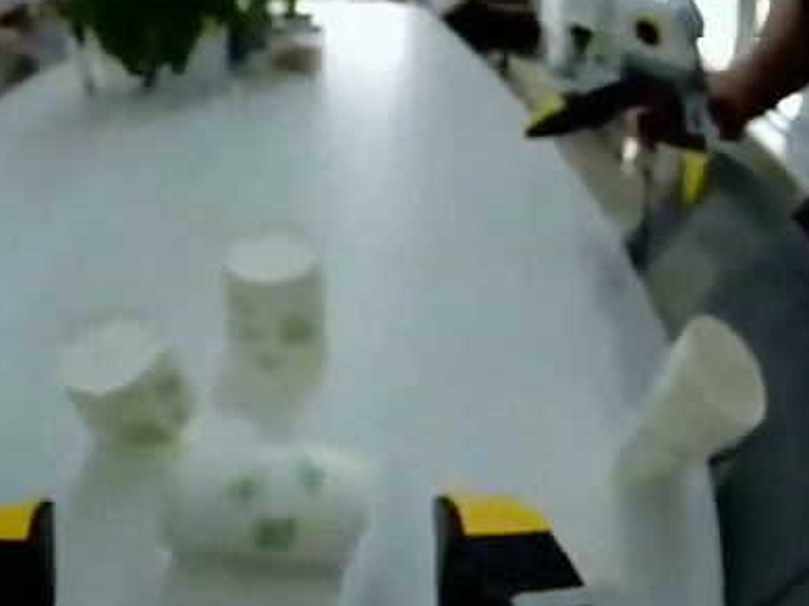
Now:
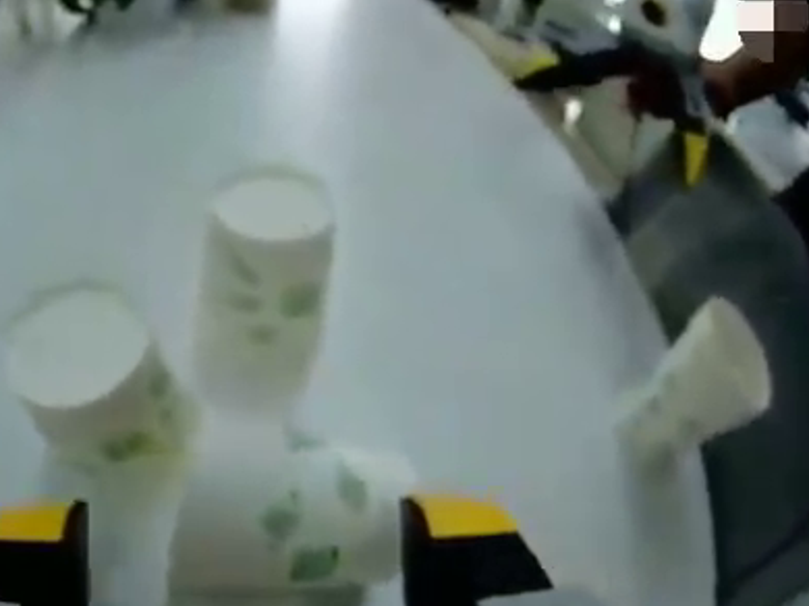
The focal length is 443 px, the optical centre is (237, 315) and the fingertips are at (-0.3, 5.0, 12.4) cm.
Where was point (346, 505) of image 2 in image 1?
[304, 491]
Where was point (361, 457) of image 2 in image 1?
[331, 455]
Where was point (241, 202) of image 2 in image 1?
[250, 250]
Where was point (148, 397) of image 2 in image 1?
[155, 397]
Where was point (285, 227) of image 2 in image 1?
[277, 271]
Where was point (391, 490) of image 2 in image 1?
[349, 484]
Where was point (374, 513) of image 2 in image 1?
[328, 500]
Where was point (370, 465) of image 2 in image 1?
[336, 462]
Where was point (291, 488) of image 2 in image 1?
[259, 472]
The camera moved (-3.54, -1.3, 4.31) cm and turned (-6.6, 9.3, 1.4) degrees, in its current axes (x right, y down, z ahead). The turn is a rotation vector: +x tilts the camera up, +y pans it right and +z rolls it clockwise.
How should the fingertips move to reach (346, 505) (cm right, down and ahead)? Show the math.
Same point in image 1: (304, 491)
Lens distortion: large, but it mostly cancels out here
With the camera's turn undone = (304, 491) rotated by (6.6, -9.3, -1.4) degrees = (234, 432)
Shift in x = 234 − 346 = -112 px
Pixels from centre = 234 − 237 = -3 px
Depth = (focal length × move right − pixels from centre × move ahead) / shift = (443 × (-3.54) − (-3) × 4.31) / (-112) = (-1568.22 − (-12.93)) / (-112) = -1555.29 / (-112) = 13.9 cm
Right of the camera ≈ 3.7 cm
Down from the camera ≈ 6.5 cm
Offset = (right, down, depth) − fingertips = (3.7, 6.5, 13.9) − (-0.3, 5.0, 12.4) = (4.0, 1.5, 1.5) cm
Would the fingertips close on that exact spot? maybe
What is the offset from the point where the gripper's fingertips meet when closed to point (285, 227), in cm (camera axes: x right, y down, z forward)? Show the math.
Same point in image 1: (277, 271)
Lens distortion: small
With the camera's turn undone = (277, 271) rotated by (6.6, -9.3, -1.4) degrees = (203, 219)
Shift in x = 203 − 285 = -82 px
Pixels from centre = 203 − 237 = -34 px
Depth = (focal length × move right − pixels from centre × move ahead) / shift = (443 × (-3.54) − (-34) × 4.31) / (-82) = (-1568.22 − (-146.54)) / (-82) = -1421.68 / (-82) = 17.3 cm
Right of the camera = (x − centre x) × depth / focal length = (285 − 237) × 17.3 / 443 = 1.9 cm
Down from the camera = (y − centre y) × depth / focal length = (227 − 315) × 17.3 / 443 = -3.4 cm
Offset = (right, down, depth) − fingertips = (1.9, -3.4, 17.3) − (-0.3, 5.0, 12.4) = (2.2, -8.4, 4.9) cm
Would the fingertips close on that exact spot? no
